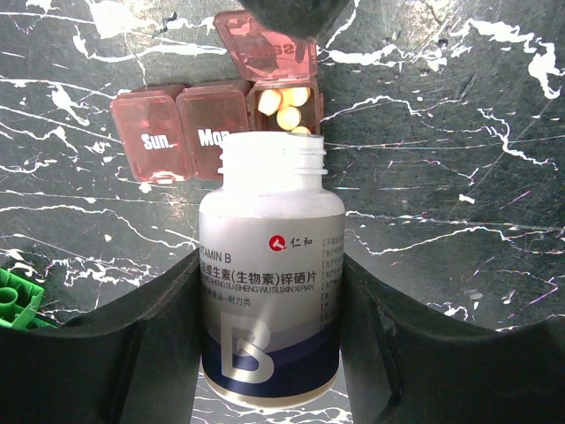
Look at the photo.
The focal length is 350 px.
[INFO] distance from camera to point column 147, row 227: 203 mm
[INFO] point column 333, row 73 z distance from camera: 145 mm
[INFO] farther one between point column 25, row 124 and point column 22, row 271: Point column 22, row 271
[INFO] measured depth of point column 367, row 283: 104 mm
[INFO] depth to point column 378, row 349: 83 mm
